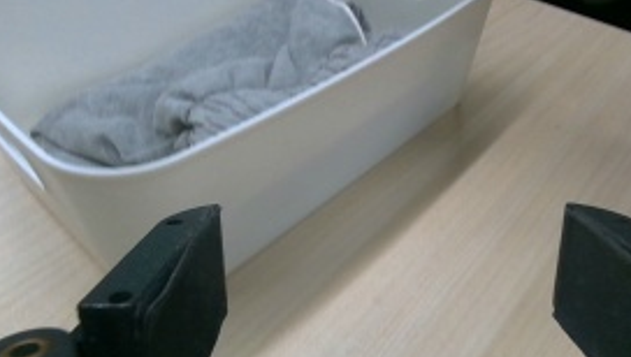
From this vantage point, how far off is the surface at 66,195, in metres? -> 0.190
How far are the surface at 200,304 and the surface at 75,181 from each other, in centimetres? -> 11.0
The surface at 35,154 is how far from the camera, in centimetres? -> 17.5
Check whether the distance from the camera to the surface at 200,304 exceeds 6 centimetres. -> Yes.
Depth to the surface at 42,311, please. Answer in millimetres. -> 237
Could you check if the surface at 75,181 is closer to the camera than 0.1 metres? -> No.
